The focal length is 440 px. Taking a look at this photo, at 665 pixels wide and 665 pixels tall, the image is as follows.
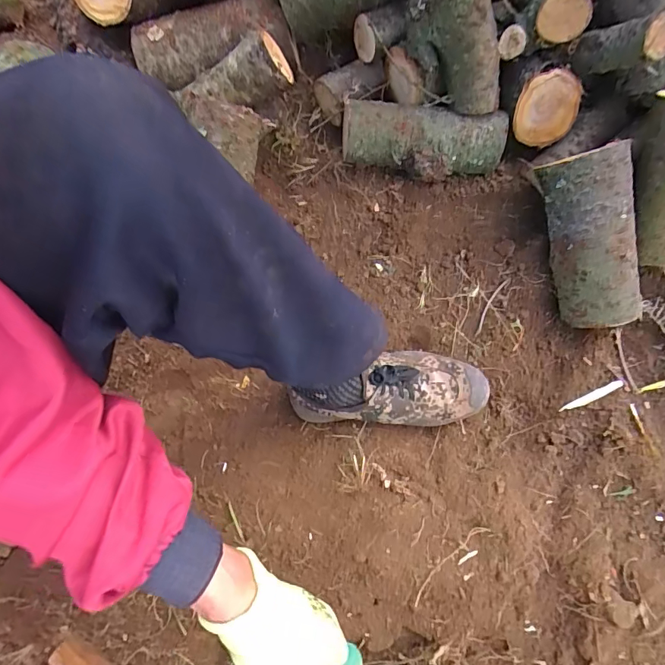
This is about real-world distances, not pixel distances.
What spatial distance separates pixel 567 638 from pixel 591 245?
514mm

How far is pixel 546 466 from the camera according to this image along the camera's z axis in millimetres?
590

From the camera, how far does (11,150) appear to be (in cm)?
19.8

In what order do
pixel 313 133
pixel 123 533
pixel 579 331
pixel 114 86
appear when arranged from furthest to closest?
pixel 313 133, pixel 579 331, pixel 123 533, pixel 114 86

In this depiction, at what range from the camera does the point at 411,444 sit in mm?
618

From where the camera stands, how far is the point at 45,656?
0.59 meters

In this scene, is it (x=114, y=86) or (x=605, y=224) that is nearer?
(x=114, y=86)

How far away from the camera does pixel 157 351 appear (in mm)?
704

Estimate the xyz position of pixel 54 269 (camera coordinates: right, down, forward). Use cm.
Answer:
(-14.4, -3.3, 22.6)

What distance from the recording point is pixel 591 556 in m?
0.55

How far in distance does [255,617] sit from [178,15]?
0.87 meters

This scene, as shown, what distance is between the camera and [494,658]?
57.2cm

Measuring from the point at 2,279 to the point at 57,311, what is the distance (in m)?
0.03

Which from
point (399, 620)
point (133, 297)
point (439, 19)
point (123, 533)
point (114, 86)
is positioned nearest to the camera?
point (114, 86)

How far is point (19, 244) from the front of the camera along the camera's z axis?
8.68 inches

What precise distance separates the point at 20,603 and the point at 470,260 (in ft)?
2.68

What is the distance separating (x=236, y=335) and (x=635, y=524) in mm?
575

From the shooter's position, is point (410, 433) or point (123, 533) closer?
point (123, 533)

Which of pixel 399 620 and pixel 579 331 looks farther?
pixel 579 331

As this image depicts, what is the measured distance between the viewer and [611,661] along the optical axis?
550 mm

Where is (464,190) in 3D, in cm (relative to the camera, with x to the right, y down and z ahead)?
(22.3, -24.0, 74.1)

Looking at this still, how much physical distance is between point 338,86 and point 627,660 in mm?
953

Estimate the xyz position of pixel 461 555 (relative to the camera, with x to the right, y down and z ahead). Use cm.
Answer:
(15.9, 27.6, 54.3)
